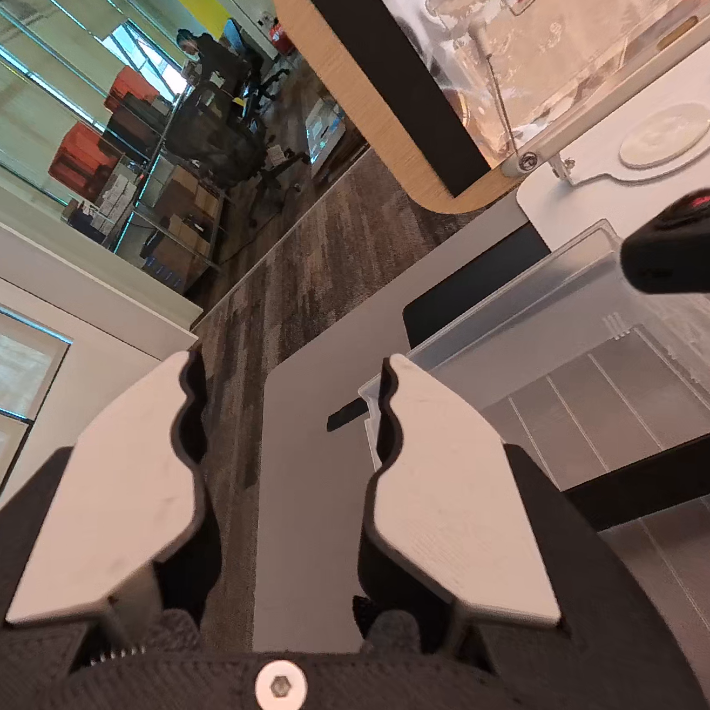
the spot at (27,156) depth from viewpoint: 3.6 m
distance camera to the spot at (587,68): 0.3 m
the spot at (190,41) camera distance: 4.9 m
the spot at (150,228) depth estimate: 3.5 m
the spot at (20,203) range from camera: 2.7 m
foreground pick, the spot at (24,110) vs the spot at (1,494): the spot at (1,494)
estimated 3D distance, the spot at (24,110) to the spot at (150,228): 1.9 m
